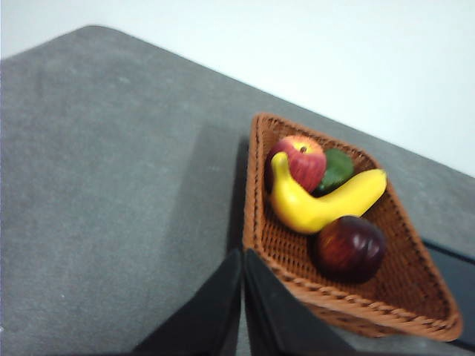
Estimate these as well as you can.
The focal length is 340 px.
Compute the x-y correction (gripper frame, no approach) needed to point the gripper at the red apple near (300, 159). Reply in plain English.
To center the red apple near (300, 159) on the tool axis, the gripper moves 0.062 m to the right and 0.039 m down.
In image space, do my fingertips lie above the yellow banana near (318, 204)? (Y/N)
N.
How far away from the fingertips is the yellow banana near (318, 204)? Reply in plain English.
I'd put it at 0.234 m.
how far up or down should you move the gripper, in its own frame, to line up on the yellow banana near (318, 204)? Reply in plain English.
It's 0.075 m down.
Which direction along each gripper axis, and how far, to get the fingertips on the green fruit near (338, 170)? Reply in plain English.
Move 0.116 m to the right, 0.065 m down and 0.289 m forward.
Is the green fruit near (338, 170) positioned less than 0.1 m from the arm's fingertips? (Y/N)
N.
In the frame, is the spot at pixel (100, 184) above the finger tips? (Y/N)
Y.
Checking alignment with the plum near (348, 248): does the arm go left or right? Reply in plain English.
From what I can see, right.
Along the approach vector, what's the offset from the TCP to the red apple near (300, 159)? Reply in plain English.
That'd be 0.249 m.
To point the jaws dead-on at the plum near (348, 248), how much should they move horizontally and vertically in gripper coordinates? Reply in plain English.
The sideways and vertical offset from the gripper's axis to the plum near (348, 248) is 0.093 m to the right and 0.093 m down.
